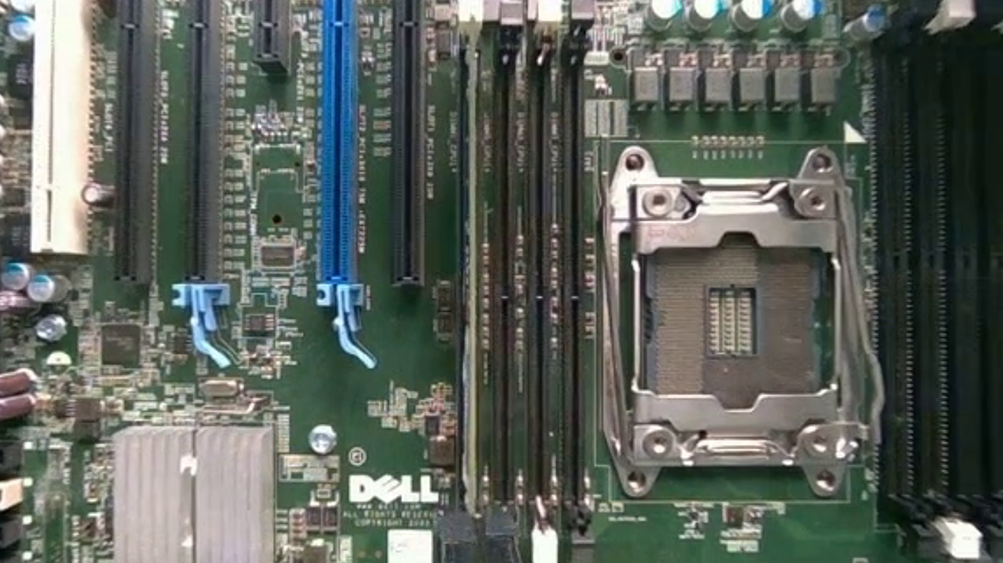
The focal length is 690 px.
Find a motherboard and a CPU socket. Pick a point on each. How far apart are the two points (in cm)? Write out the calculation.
Motherboard: pixel (532, 192), depth ≈ 20.7 cm
CPU socket: pixel (737, 353), depth ≈ 20.4 cm
Offset across the image ≈ 7.7 cm
Depth offset = 20.7 - 20.4 = 0.3 cm
Total distance = √(offset across the image² + depth offset²) = √(7.7² + 0.3²) = 7.7 cm
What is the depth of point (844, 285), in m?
0.205
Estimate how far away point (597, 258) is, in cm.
20.7
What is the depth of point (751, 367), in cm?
20.4
